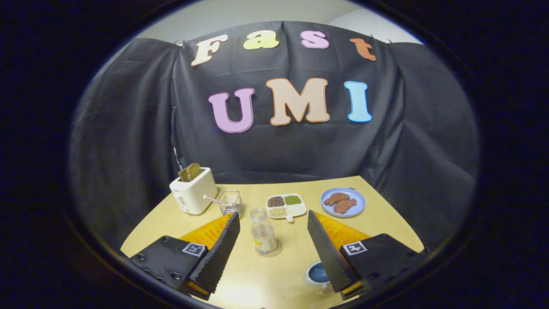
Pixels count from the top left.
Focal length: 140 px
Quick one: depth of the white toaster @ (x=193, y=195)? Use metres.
approximately 0.455m
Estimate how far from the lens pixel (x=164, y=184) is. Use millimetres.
approximately 708mm
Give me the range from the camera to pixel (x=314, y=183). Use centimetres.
approximately 72.8cm
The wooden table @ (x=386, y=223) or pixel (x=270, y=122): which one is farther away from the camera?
pixel (x=270, y=122)
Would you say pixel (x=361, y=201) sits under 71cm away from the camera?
yes
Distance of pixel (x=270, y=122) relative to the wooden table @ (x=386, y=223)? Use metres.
approximately 0.819m
